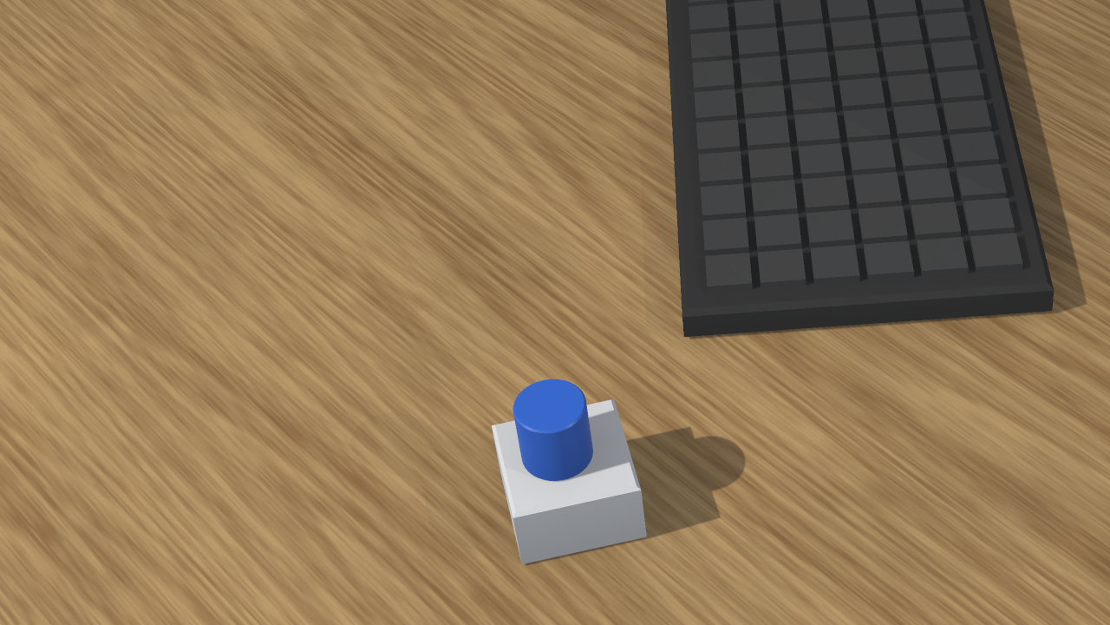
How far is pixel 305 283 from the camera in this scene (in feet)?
2.542

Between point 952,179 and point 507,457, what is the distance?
0.210 m

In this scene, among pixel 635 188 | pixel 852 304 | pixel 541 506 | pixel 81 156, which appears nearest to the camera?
pixel 541 506

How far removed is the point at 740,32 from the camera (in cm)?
82.9

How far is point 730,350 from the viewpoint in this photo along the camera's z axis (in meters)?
0.725

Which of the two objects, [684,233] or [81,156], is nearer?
[684,233]

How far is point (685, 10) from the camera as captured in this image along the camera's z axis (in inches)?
33.41

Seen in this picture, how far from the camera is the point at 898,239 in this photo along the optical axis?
73.4 centimetres

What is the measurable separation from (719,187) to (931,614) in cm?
19.8

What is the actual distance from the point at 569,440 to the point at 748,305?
0.357 ft

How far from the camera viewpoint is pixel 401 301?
2.499 feet

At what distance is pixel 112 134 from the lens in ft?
2.802

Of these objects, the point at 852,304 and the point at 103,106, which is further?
the point at 103,106

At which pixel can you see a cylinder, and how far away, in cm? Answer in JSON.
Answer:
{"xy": [553, 430], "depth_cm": 63.9}

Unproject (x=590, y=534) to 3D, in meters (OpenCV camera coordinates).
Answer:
(0.011, 0.072, 0.661)

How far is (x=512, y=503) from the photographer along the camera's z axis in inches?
25.66

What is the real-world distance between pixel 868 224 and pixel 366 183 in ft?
0.669

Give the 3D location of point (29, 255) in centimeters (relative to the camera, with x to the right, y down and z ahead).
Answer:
(-20.7, -2.2, 80.4)
